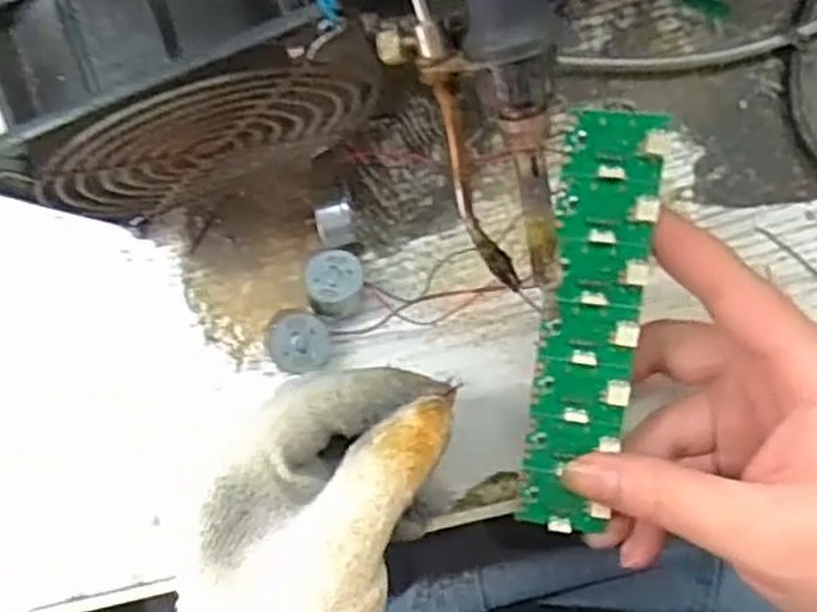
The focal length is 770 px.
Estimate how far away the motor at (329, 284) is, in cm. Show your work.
Endpoints: (334, 249), (335, 319)
Actual span ~ 2.8 cm
Apparent span = sqrt((335 - 334)**2 + (319 - 249)**2) = 70 px
Distance = focal length * actual span / apparent span = 770 * 2.8 / 70 = 30.8 cm
